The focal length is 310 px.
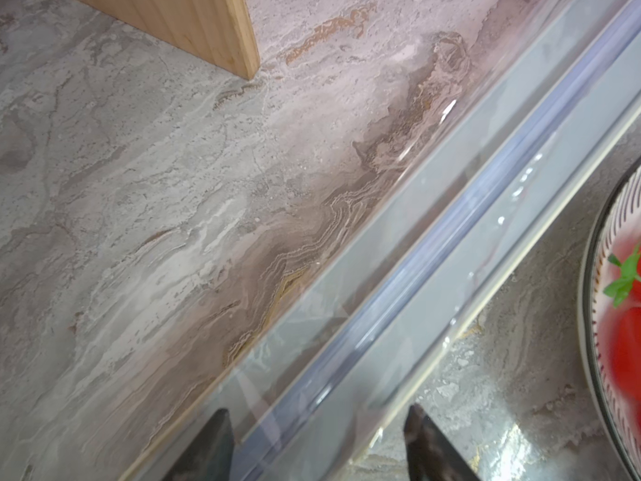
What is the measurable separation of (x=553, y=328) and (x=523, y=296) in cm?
2.1

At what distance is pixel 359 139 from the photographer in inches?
7.50

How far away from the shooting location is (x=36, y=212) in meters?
0.18

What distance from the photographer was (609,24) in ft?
0.43

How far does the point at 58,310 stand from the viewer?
6.78 inches

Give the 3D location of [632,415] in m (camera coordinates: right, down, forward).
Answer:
(0.141, 0.074, 0.140)

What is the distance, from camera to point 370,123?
19.2 centimetres

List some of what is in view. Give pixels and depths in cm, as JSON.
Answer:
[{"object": "plate", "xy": [600, 240], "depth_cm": 13.5}]

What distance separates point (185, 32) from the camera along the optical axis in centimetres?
18.6

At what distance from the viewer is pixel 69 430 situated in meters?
0.16

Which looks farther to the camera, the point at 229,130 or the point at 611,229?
the point at 229,130

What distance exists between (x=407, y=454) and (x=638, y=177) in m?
0.16

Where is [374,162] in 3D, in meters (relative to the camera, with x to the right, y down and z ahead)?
(0.033, -0.044, 0.187)

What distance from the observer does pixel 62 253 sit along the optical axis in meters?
0.18

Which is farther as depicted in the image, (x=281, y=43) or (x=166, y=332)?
(x=281, y=43)

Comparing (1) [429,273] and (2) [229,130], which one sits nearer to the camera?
(1) [429,273]

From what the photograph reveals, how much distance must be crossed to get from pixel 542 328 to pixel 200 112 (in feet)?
0.75

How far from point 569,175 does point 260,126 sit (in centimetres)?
15.7
